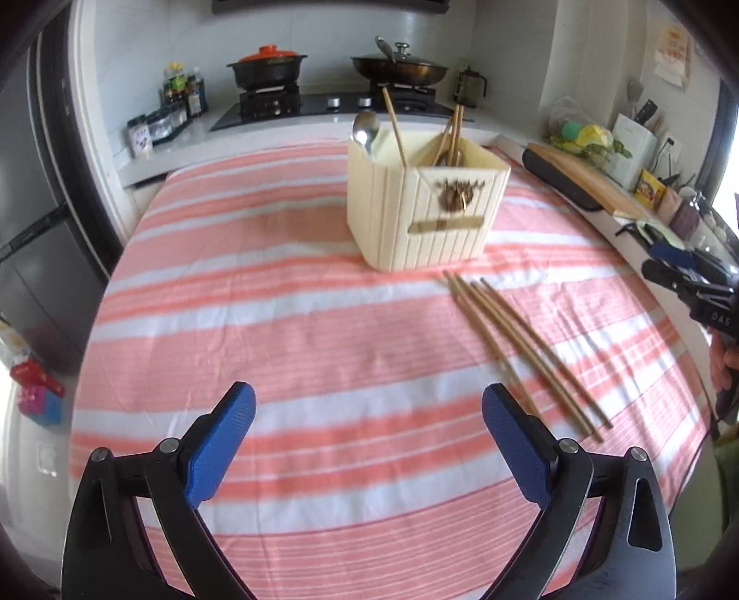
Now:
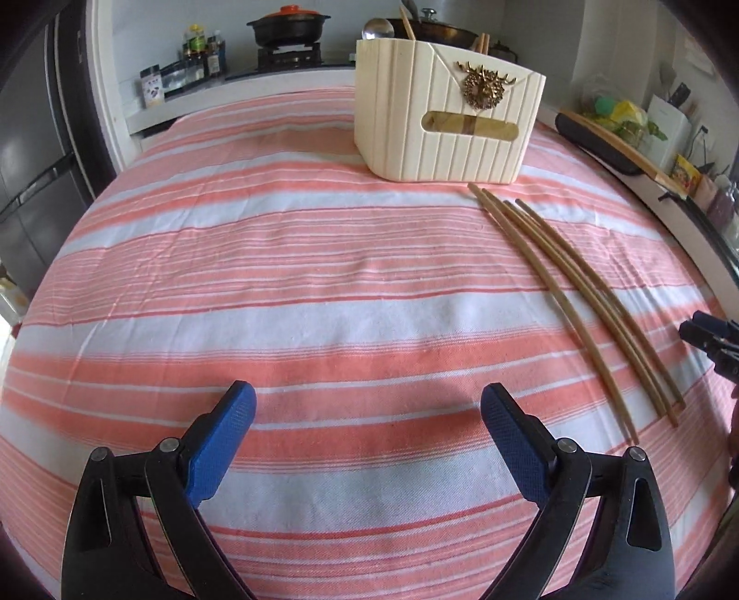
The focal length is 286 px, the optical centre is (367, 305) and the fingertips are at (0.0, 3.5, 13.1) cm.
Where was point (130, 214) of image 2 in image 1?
[168, 305]
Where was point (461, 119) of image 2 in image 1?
[438, 222]
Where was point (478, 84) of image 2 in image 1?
[452, 196]
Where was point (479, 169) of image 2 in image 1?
[452, 252]
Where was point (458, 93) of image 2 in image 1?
[436, 204]
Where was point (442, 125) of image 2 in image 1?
[423, 228]
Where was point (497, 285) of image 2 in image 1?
[461, 362]
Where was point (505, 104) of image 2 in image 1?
[474, 203]
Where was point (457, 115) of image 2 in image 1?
[434, 220]
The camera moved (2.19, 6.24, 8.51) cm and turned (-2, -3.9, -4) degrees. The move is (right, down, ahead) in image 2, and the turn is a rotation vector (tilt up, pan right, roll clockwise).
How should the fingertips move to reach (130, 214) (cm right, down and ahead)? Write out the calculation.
Same point in image 1: (168, 305)
Lens distortion: too large to triangulate
Depth by eye ~ 19.6 cm
Right of the camera ~ -22.9 cm
Down from the camera ~ -8.8 cm
From the fingertips = (right, down, depth) - fingertips = (-22.9, -8.8, 19.6) - (0.0, 3.5, 13.1) = (-22.9, -12.3, 6.5) cm
If I closed now, would that point be between the fingertips? no
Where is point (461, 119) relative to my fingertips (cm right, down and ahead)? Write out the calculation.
Same point in image 1: (438, 222)
Lens distortion: too large to triangulate
Depth by eye ~ 18.8 cm
Right of the camera ~ 7.7 cm
Down from the camera ~ -15.2 cm
From the fingertips = (right, down, depth) - fingertips = (7.7, -15.2, 18.8) - (0.0, 3.5, 13.1) = (7.7, -18.7, 5.7) cm
If I closed now, would that point be between the fingertips? no
